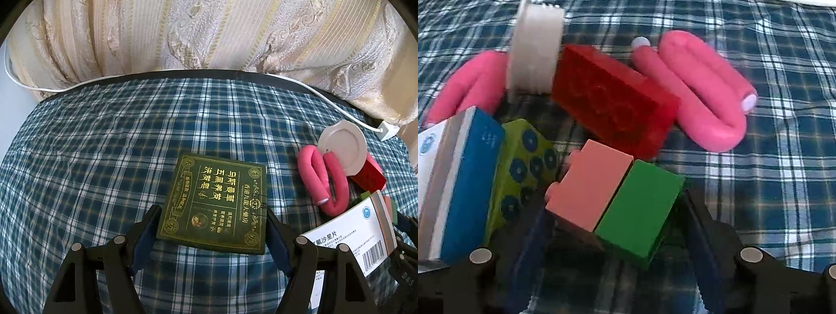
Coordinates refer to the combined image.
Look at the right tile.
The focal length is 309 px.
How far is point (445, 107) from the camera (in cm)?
16.0
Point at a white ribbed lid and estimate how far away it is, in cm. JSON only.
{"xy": [535, 49], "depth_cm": 14.4}
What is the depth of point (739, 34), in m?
0.199
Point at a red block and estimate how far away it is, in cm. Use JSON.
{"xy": [612, 104], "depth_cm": 13.9}
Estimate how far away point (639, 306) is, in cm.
10.5
